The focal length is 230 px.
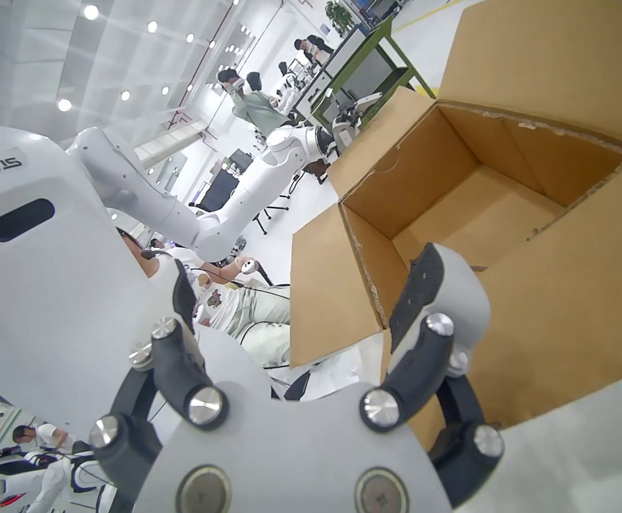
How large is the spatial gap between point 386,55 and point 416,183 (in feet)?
5.39

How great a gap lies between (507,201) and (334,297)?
313 mm

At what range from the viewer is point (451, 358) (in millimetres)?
73

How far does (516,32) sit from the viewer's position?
0.20 metres

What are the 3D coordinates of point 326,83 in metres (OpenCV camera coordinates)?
(0.201, -1.295, 1.754)

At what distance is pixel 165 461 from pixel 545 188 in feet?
1.41

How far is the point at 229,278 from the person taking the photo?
3.872 ft

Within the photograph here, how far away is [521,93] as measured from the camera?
203mm

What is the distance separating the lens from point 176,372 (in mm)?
63

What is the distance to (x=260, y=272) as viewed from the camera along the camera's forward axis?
1.27 meters

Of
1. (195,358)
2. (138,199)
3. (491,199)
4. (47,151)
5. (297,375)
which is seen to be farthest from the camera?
(297,375)

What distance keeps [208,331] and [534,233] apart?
0.53 metres

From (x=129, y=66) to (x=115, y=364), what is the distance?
5668 mm

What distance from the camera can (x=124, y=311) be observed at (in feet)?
0.98

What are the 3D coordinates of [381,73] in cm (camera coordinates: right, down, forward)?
(59.5, -128.4, 161.5)

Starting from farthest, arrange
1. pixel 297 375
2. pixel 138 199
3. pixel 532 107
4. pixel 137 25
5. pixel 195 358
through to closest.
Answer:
1. pixel 137 25
2. pixel 297 375
3. pixel 138 199
4. pixel 532 107
5. pixel 195 358

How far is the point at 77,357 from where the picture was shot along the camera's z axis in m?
0.24

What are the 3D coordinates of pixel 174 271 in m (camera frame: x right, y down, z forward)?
(-0.056, 0.010, 0.103)

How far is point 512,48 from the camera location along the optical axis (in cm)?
20.4

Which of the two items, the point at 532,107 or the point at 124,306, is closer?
the point at 532,107

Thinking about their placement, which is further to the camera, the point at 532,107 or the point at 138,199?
the point at 138,199

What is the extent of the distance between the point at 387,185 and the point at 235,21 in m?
7.08

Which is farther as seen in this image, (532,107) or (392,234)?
(392,234)
